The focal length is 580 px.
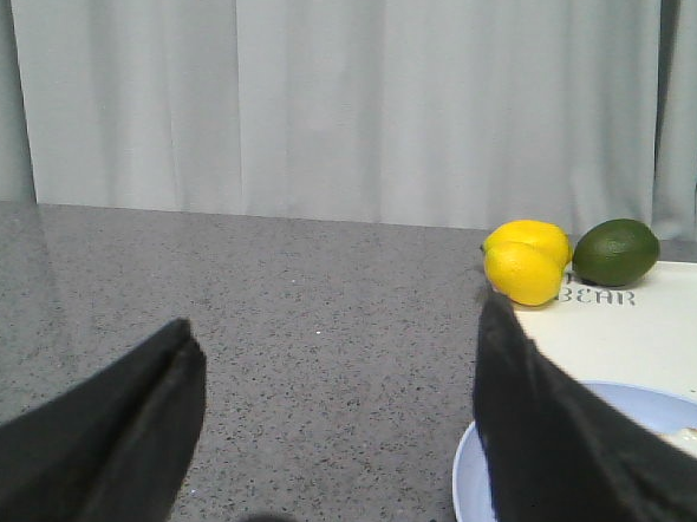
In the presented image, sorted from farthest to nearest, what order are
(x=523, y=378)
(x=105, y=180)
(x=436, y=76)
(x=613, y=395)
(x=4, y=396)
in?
(x=105, y=180) → (x=436, y=76) → (x=4, y=396) → (x=613, y=395) → (x=523, y=378)

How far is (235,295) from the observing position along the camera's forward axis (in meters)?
0.58

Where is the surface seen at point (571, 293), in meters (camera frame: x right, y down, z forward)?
(0.226, 0.033, 0.594)

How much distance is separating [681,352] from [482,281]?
18.9 centimetres

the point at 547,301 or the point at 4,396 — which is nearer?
the point at 4,396

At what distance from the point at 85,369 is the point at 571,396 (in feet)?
1.49

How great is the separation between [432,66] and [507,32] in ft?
0.29

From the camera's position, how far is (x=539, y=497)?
0.292ft

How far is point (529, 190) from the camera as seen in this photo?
0.72 metres

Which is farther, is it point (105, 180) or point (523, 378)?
point (105, 180)

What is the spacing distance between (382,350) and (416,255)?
7.93 inches

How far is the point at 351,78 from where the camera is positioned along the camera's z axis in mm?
684

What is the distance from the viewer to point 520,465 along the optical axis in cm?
9.5

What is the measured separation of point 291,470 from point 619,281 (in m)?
0.39

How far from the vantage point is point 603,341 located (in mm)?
517

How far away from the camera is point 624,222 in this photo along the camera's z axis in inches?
23.42

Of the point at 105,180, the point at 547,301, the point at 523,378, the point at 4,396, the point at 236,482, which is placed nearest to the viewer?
the point at 523,378

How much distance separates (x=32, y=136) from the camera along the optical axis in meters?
0.76

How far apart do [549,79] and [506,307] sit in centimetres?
62.6

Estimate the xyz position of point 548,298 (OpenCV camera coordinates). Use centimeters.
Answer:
(18.9, 3.5, 55.1)

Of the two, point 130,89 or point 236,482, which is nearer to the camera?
point 236,482

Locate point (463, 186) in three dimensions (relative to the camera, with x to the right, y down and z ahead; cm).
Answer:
(14.5, -9.5, 73.0)

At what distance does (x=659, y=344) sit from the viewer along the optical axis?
0.52 m
